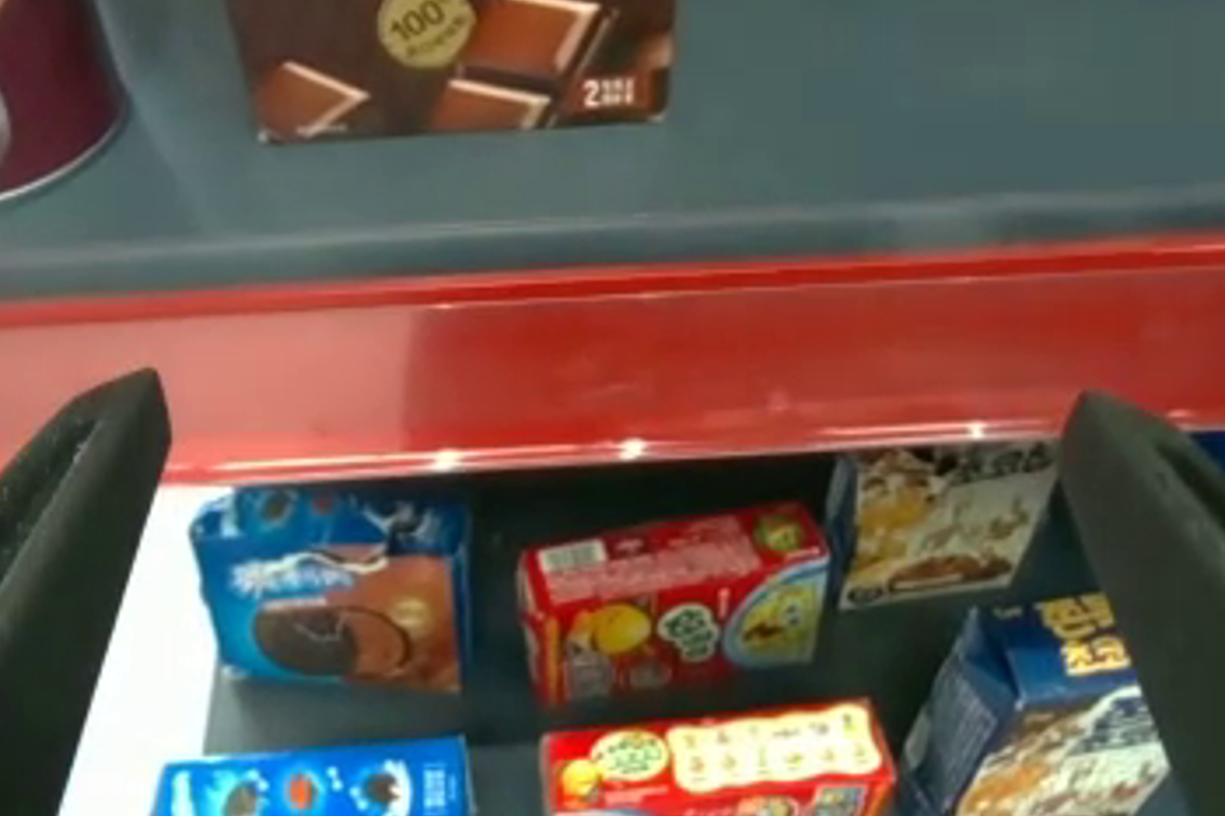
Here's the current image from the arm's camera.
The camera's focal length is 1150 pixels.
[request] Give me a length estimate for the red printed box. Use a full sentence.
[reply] At its longest, the red printed box measures roughly 15.0 cm.
